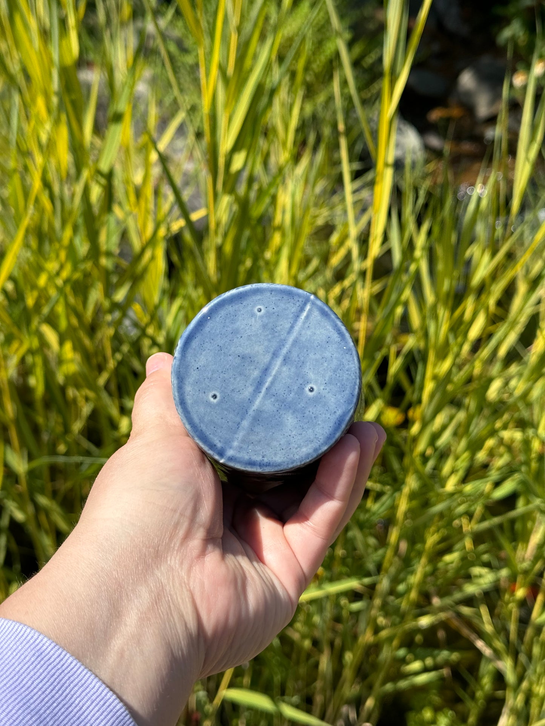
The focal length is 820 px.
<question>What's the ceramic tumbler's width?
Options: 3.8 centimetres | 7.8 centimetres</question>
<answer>7.8 centimetres</answer>
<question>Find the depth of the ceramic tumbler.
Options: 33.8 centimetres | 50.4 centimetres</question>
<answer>33.8 centimetres</answer>
